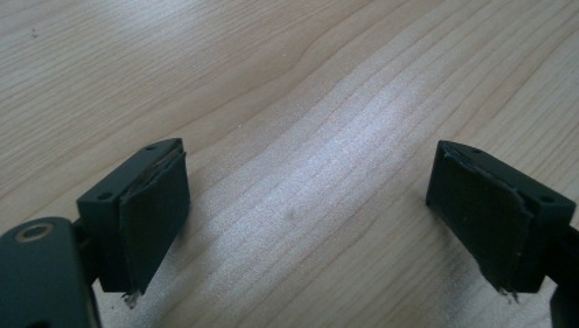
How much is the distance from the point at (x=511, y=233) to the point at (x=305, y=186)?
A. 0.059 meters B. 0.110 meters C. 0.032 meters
A
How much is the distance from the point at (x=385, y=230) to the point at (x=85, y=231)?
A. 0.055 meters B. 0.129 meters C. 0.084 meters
C
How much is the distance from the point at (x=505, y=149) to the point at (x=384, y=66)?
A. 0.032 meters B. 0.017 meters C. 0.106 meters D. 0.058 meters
D
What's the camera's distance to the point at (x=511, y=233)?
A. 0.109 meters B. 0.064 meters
B
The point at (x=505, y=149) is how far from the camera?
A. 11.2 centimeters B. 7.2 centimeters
A
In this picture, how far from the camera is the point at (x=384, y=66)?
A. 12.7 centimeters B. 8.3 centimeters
A
